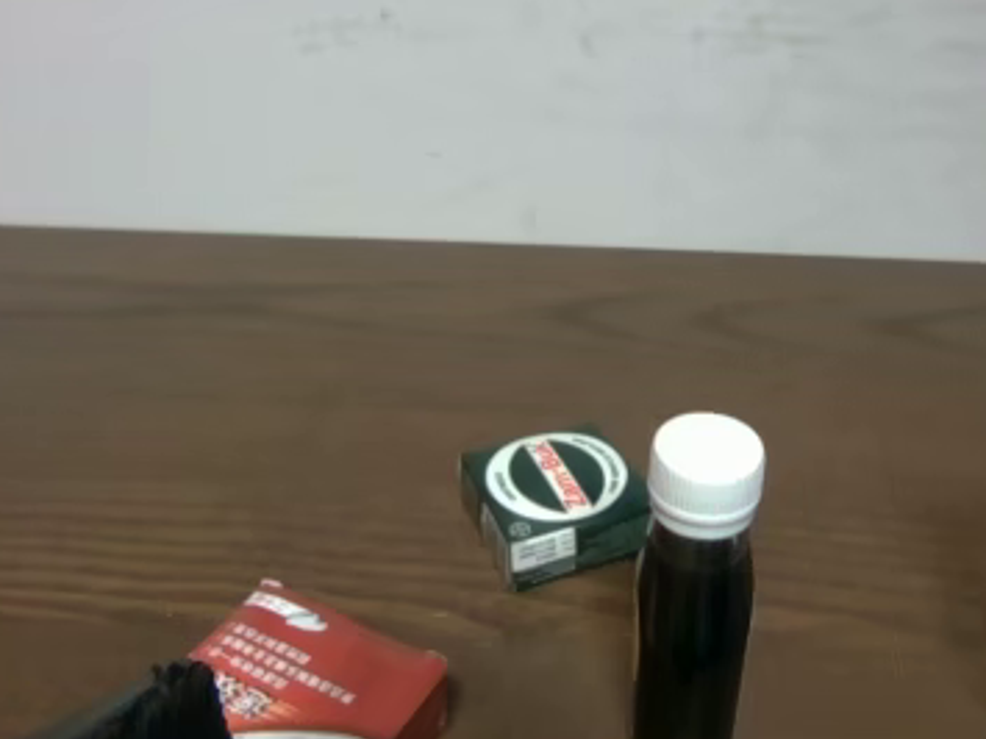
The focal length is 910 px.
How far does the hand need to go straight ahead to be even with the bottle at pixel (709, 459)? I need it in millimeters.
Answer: 126
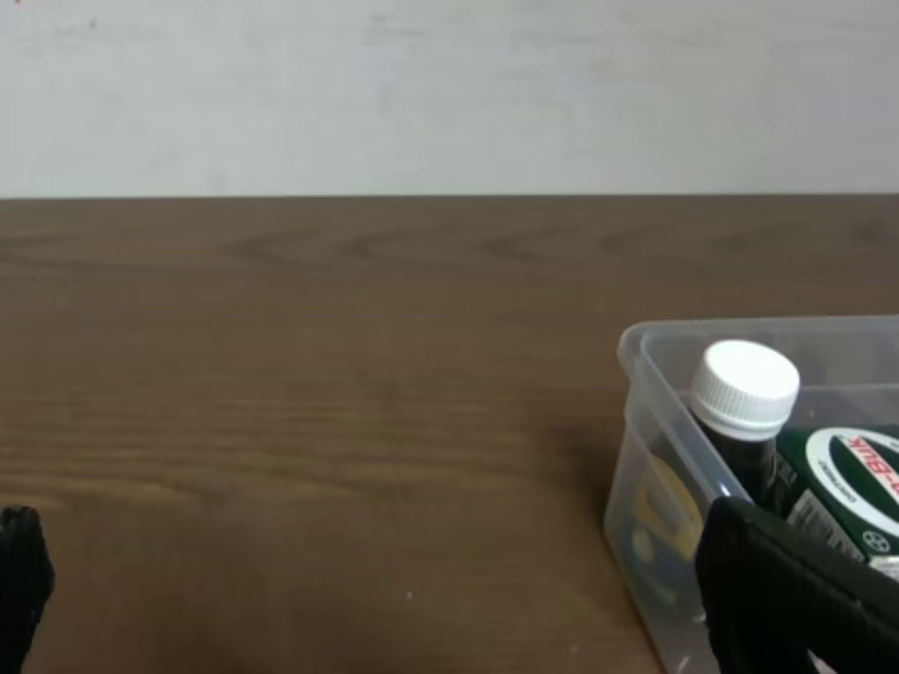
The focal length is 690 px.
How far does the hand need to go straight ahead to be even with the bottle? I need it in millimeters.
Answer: 116
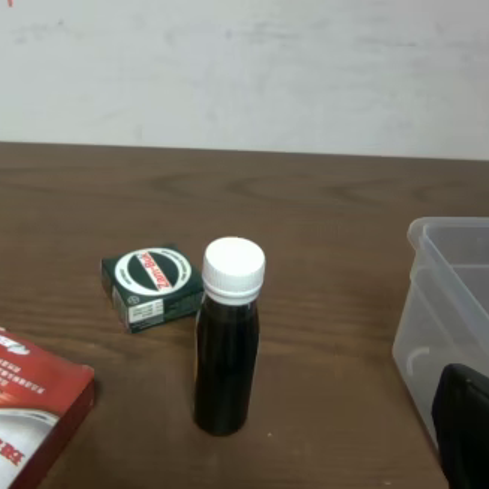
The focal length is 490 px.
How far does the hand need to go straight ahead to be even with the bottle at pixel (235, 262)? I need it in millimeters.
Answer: 126
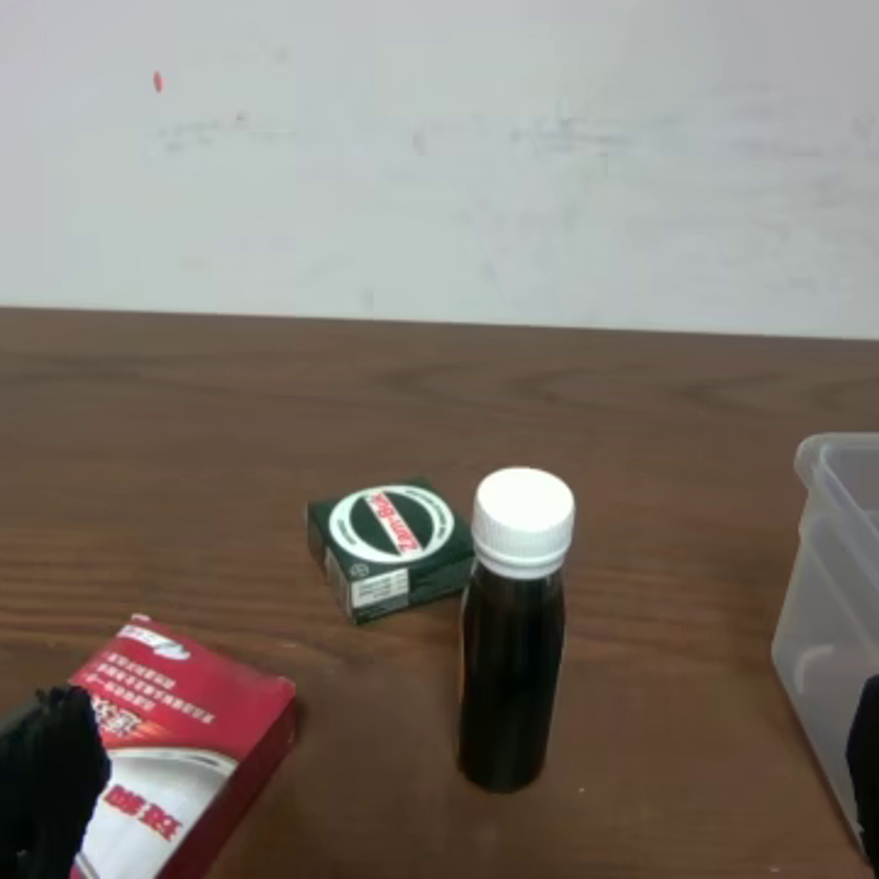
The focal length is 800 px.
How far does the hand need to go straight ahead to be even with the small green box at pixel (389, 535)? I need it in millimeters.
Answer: 226
